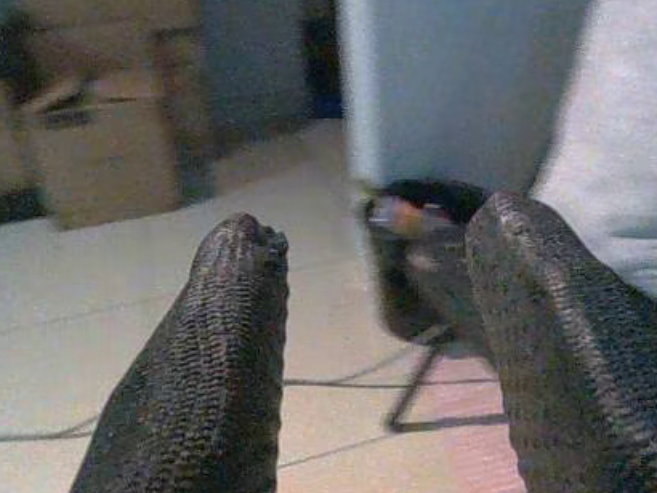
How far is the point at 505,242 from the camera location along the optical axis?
0.297 ft

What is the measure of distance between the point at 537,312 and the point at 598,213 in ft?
2.46

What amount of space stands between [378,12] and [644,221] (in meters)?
0.62

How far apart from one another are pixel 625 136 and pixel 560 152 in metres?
0.10

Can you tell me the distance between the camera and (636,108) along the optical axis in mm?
714

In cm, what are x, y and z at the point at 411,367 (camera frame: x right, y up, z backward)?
(14.9, -21.8, -120.2)

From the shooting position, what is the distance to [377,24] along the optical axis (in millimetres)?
1139

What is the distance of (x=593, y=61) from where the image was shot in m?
0.77

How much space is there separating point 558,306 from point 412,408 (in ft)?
3.54

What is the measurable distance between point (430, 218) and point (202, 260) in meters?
1.08

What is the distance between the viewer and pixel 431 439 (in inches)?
41.56

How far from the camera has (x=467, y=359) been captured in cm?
120.6

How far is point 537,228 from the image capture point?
9.0 centimetres

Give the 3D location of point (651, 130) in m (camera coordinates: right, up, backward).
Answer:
(0.353, 0.127, -0.699)

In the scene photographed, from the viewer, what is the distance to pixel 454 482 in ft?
3.25

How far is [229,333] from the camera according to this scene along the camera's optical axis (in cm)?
7.2

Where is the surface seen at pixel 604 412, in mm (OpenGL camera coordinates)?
(27, -16, -64)
